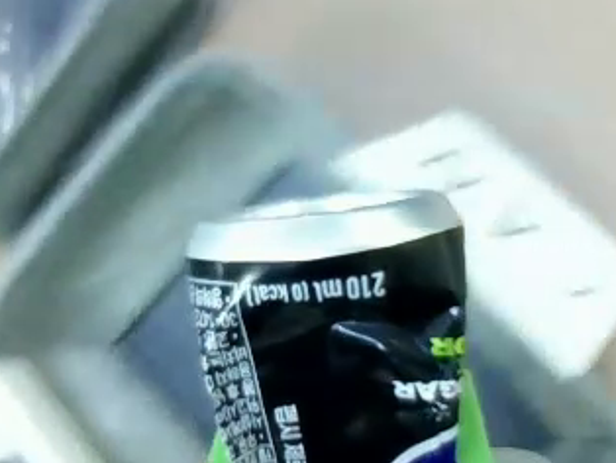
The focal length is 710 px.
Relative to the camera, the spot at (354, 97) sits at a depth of 39.8 centimetres.
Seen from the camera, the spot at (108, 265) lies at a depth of 39.3 centimetres.
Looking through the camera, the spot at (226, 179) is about 39.2 centimetres away.
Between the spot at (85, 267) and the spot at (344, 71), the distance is 18.2 centimetres.
